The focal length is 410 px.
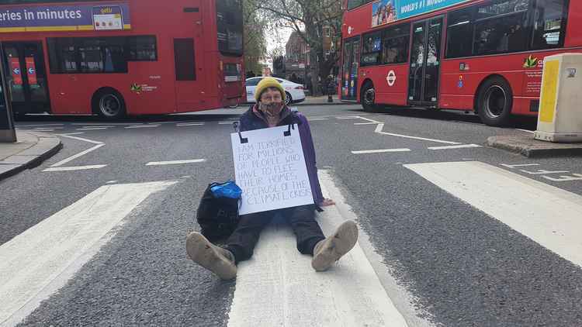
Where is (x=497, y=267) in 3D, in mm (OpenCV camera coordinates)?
(1353, 685, 2693)

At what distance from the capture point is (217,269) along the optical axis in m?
2.50

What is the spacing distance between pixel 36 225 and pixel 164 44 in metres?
9.69

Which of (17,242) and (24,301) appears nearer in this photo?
(24,301)

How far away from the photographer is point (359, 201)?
423 centimetres

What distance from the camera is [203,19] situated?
472 inches

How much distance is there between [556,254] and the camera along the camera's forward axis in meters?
2.88

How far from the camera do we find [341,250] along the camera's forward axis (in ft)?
8.23

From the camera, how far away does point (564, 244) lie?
305cm

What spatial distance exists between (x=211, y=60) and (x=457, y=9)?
696 centimetres

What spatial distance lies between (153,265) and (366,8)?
14.0 m

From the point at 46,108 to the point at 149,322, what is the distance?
13820 mm

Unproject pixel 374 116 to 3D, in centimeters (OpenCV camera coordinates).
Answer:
(272, -153, 1339)

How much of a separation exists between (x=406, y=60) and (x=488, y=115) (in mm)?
3443

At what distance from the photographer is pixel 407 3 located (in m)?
12.4

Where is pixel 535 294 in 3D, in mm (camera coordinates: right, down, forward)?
(1403, 754, 2352)

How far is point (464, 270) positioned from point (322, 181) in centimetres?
254

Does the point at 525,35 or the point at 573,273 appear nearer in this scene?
the point at 573,273

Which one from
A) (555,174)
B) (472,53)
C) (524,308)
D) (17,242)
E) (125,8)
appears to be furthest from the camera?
(125,8)

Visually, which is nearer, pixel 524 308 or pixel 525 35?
pixel 524 308

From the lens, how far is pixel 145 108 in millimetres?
13141

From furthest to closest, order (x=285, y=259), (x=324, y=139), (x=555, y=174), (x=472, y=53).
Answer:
(x=472, y=53)
(x=324, y=139)
(x=555, y=174)
(x=285, y=259)

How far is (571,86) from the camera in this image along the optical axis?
6.46 metres
